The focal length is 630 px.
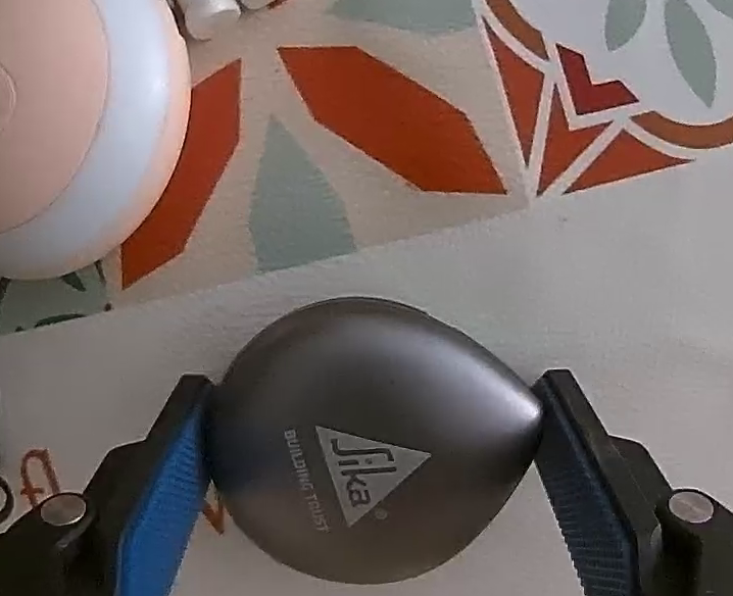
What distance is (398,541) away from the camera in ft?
0.351

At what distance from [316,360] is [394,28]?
69 millimetres

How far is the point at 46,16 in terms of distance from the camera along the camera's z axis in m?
0.095

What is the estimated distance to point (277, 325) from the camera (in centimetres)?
11.1

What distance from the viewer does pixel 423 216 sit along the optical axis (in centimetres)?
12.5

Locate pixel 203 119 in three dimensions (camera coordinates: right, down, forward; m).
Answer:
(-0.035, -0.037, 0.127)

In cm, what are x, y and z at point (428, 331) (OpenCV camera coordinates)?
(1.0, 0.6, 10.7)

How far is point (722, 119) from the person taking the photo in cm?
11.7

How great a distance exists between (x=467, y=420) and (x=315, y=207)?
5.3 cm

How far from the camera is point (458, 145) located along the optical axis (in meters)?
0.123

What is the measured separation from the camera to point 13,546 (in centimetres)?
7.0

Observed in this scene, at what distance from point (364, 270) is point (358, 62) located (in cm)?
4.3

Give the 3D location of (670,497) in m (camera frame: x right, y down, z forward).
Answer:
(0.042, 0.029, 0.079)

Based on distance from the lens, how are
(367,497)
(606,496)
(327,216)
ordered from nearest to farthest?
(606,496), (367,497), (327,216)

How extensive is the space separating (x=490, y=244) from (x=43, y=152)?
8.7cm

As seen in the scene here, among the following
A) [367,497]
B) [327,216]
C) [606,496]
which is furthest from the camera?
[327,216]

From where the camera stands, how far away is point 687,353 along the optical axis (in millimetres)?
123

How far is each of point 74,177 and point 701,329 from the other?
12.8 centimetres

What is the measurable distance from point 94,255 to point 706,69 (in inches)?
5.25

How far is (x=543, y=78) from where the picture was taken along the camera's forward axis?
120mm

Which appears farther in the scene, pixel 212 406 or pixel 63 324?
pixel 63 324

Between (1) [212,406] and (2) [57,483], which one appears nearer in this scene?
(1) [212,406]
